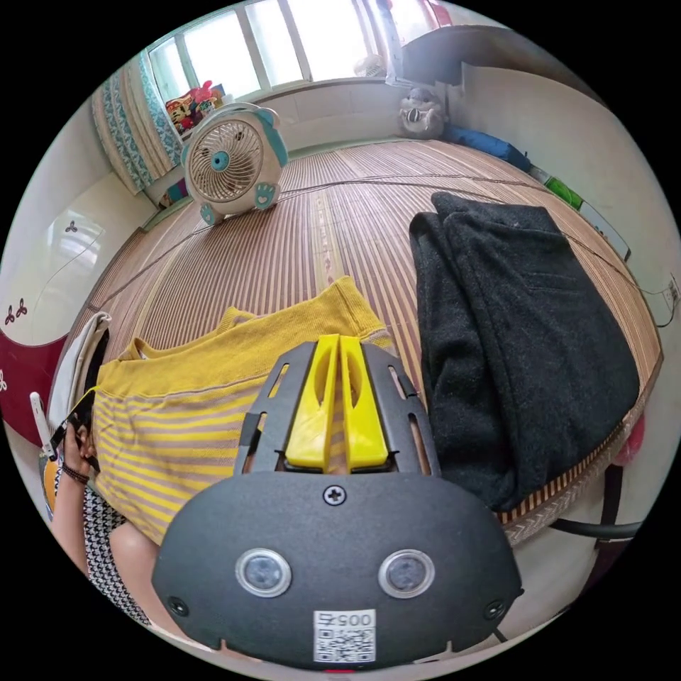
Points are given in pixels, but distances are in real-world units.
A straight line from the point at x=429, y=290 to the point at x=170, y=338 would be 413 mm long.
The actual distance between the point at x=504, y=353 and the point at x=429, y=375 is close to 71 mm.
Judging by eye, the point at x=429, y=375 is 175 mm from the camera.
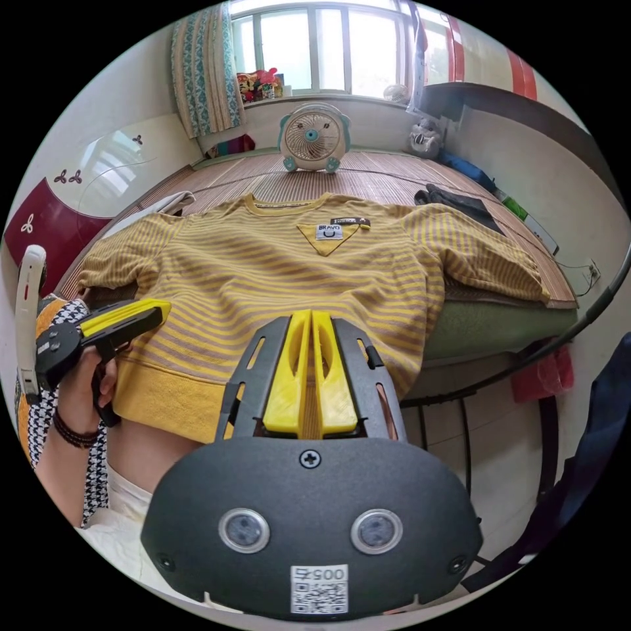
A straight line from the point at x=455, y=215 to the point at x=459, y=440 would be 884 mm long.
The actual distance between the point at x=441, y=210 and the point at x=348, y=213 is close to 256 mm.
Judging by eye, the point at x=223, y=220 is 440 mm from the camera.
